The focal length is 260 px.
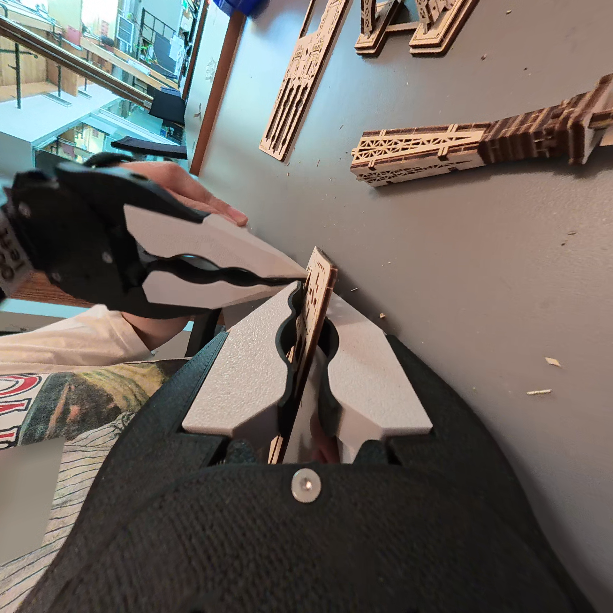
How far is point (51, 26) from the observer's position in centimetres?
399.8

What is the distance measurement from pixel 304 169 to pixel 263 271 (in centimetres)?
11.7

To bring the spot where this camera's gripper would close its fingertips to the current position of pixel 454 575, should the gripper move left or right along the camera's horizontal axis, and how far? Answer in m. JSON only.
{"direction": "right", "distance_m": 0.023}

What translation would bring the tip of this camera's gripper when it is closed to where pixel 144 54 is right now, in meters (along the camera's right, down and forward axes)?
(-2.711, -4.205, 4.158)

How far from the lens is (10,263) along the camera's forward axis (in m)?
0.136

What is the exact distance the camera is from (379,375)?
78mm

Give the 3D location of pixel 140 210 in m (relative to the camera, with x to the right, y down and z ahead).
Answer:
(-0.086, -0.050, 0.133)

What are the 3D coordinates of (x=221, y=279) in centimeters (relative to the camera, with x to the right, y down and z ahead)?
(-5.1, -1.6, 15.4)

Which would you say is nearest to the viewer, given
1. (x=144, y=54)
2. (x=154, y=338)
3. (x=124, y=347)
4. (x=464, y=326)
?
(x=464, y=326)

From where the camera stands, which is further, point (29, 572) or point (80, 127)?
point (80, 127)

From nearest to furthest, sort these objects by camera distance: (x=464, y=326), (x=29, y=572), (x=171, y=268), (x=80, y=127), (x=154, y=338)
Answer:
(x=464, y=326) → (x=171, y=268) → (x=29, y=572) → (x=154, y=338) → (x=80, y=127)

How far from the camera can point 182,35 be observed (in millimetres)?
4082

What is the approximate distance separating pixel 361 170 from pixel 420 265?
57 millimetres

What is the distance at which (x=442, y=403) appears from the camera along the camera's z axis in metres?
0.070

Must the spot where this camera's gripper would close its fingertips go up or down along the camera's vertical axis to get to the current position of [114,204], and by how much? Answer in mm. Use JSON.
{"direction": "up", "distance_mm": 38}

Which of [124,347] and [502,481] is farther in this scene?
[124,347]

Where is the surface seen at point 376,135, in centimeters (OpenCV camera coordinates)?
(3.3, -8.0, 12.1)

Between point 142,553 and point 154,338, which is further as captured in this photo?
point 154,338

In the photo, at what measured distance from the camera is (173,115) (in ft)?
8.973

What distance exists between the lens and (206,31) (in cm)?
117.4

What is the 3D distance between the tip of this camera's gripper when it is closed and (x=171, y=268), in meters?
0.082

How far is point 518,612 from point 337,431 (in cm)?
4.3

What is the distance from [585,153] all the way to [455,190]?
1.51 inches

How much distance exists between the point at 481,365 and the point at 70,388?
0.388m

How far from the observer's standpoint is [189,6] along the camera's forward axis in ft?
12.449

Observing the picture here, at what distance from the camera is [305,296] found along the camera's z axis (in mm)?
130

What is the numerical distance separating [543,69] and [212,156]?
625mm
